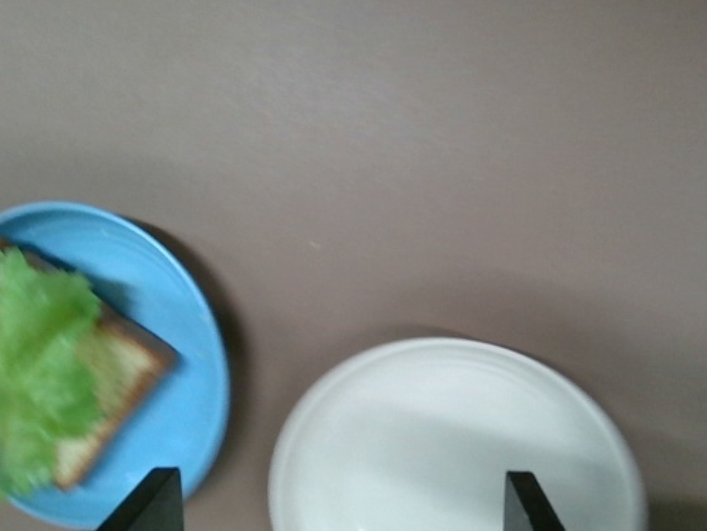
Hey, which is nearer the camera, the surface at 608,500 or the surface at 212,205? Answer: the surface at 608,500
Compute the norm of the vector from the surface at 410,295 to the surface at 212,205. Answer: 0.128 meters
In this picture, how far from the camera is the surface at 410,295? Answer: 0.311 meters
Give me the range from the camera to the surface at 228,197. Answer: 0.329 meters
